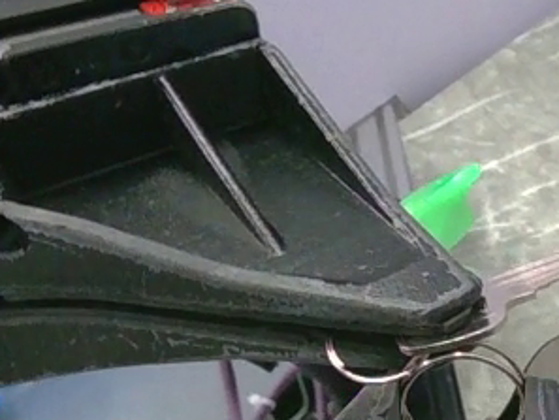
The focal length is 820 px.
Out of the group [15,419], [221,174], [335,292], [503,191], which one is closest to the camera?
[335,292]

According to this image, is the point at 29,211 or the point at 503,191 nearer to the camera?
the point at 29,211

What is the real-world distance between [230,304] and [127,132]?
4.9 centimetres

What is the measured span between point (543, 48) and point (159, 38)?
514 mm

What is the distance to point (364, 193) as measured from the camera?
0.523ft

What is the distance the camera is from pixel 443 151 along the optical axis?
25.03 inches

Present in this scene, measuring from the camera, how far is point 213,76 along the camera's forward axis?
0.181 meters

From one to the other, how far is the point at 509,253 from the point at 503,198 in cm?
5.5

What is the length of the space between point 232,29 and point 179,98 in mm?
21

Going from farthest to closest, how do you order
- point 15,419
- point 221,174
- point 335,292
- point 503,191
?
1. point 15,419
2. point 503,191
3. point 221,174
4. point 335,292

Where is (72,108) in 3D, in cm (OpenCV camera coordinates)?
(-3.7, -1.9, 17.3)

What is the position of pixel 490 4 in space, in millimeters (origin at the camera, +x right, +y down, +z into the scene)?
(174, -172, 678)

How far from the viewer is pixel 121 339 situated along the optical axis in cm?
16.4

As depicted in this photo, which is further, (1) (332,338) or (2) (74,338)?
(2) (74,338)

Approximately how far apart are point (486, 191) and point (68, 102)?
42.9 centimetres

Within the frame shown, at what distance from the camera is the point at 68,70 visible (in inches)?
6.88

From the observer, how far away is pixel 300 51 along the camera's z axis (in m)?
0.716

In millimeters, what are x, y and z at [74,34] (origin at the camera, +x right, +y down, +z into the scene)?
(-37, -33, 175)

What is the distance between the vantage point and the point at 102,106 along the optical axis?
6.87 inches

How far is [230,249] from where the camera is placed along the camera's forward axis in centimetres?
15.4

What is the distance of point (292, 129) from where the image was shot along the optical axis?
0.178m

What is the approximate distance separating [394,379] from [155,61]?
0.083 meters
